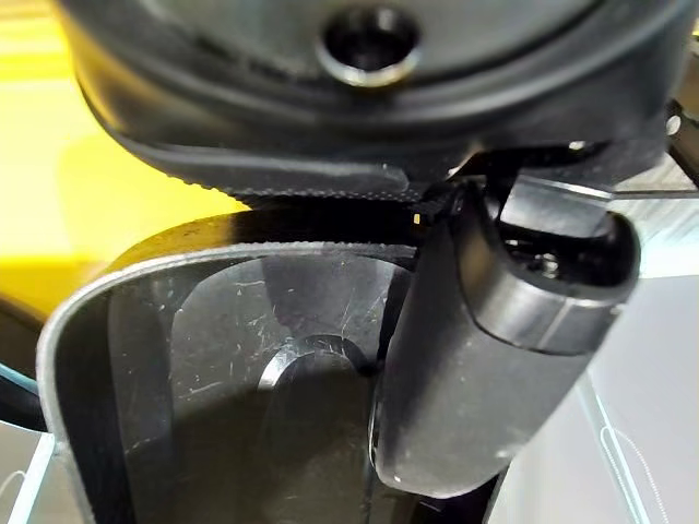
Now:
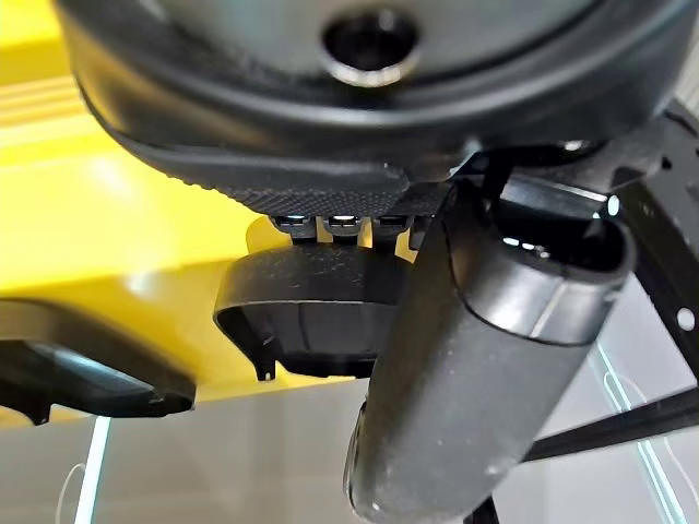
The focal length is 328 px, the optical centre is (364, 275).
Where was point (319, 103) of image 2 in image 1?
moved
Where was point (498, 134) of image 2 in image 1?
on the gripper
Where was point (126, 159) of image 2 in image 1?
[57, 120]
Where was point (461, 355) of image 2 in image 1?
on the gripper
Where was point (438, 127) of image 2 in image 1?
on the gripper
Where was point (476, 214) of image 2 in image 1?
on the gripper
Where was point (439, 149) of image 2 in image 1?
on the gripper
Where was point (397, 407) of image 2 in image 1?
on the gripper
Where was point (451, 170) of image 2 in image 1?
on the gripper
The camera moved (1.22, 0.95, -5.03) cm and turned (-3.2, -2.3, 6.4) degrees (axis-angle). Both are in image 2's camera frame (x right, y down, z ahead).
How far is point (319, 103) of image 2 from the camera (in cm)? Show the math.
In image 1: it moved, so can't triangulate
Depth by eye ≈ 5.0 cm
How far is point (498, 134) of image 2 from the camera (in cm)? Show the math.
In image 1: it moves with the camera, so can't triangulate
Depth by eye ≈ 5.4 cm
